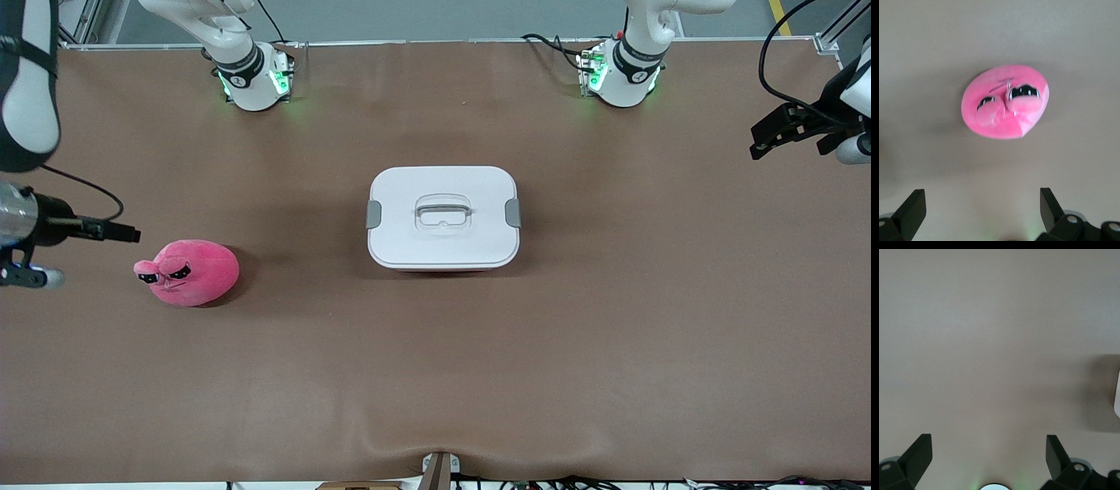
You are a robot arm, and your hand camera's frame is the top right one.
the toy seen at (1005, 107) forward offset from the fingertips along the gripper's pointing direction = 16.6 centimeters.
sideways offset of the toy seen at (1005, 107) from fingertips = Right 2.7 centimeters.
